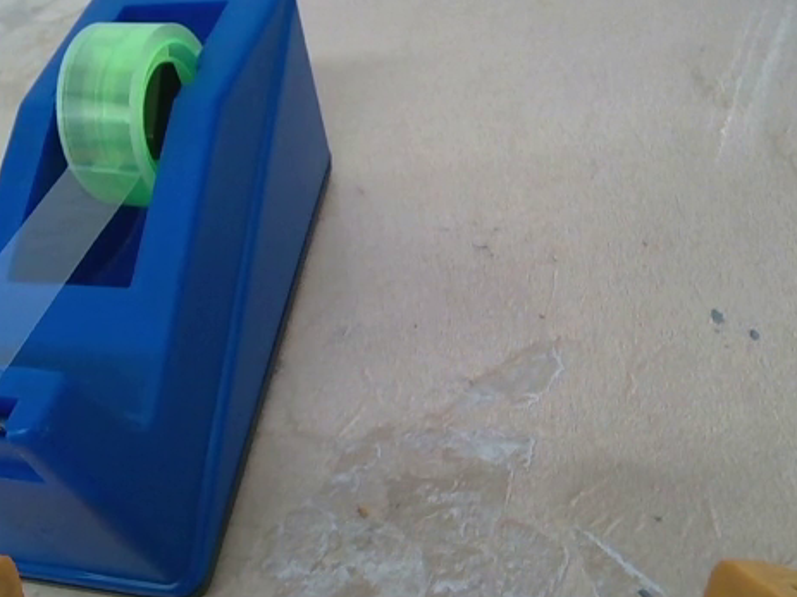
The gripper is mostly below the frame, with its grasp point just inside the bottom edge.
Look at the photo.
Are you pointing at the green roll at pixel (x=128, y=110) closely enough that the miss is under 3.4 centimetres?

No

